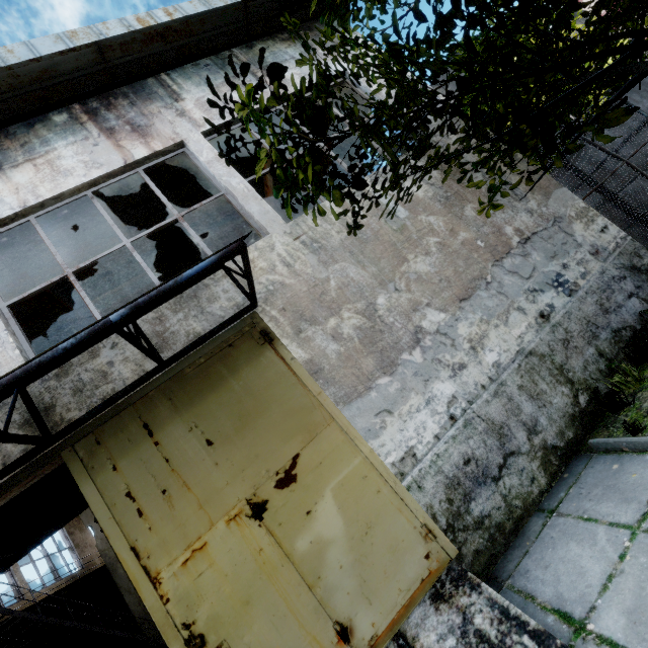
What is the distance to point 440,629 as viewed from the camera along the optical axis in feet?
10.4

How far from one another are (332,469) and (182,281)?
9.17 feet

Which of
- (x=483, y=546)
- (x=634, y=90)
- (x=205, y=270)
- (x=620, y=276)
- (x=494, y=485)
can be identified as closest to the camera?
(x=205, y=270)

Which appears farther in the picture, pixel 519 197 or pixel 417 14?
pixel 519 197

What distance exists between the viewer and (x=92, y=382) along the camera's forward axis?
4164mm

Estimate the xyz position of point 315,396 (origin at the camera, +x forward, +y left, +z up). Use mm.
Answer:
(4344, 115, -971)

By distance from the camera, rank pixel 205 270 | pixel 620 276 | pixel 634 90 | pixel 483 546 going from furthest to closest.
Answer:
1. pixel 634 90
2. pixel 620 276
3. pixel 483 546
4. pixel 205 270

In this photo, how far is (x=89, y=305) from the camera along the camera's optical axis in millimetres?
4723

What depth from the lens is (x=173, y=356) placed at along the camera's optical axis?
4.31 meters

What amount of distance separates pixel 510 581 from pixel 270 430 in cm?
309

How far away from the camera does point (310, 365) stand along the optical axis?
454cm

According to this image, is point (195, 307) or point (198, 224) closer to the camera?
point (195, 307)

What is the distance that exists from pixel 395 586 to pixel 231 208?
35.7ft

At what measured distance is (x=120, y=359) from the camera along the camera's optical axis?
170 inches

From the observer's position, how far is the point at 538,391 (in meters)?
4.72

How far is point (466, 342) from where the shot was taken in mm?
4914

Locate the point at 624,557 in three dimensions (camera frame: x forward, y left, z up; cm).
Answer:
(278, -258, -200)

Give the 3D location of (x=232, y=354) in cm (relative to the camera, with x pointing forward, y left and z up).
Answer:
(445, 126, -42)

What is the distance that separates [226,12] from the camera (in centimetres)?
666

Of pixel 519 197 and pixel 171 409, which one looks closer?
pixel 171 409

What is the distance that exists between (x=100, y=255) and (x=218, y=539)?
4.40 meters

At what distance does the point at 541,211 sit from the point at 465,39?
4744 millimetres

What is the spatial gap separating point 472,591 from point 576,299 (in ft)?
15.3
